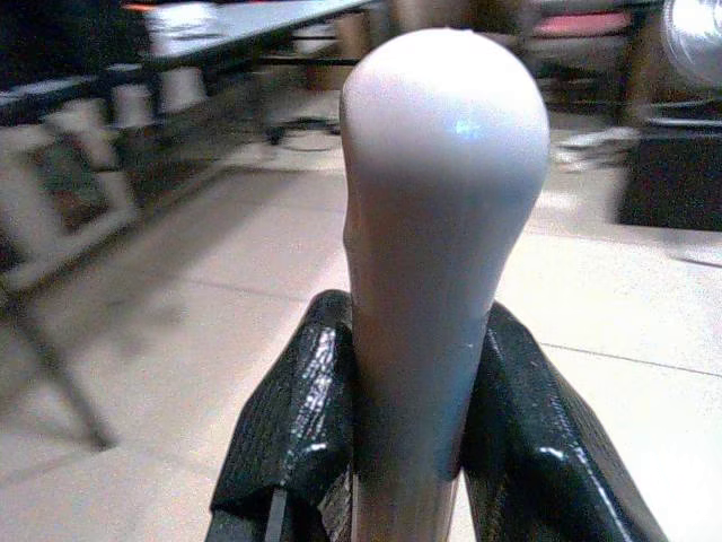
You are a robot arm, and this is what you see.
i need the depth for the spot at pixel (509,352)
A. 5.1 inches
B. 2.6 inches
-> B
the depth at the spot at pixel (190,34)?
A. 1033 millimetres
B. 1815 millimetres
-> A
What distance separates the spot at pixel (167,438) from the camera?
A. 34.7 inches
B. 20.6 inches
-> A
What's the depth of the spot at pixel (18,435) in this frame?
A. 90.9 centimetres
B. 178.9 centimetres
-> A
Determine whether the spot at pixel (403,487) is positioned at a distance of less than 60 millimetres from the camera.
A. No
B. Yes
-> A
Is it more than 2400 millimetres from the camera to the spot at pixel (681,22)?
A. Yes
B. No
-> B
